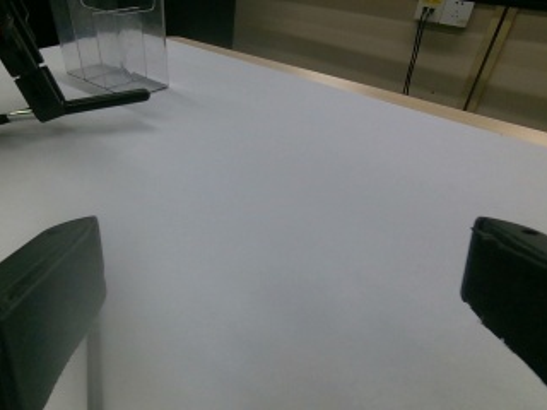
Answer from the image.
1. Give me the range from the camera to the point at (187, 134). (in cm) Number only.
34.0
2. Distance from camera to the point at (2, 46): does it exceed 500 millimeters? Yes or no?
no
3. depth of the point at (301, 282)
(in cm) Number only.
20.8
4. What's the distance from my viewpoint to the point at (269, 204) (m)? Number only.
0.264
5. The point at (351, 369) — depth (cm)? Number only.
17.0
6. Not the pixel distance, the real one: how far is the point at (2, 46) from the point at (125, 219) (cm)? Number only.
16.0
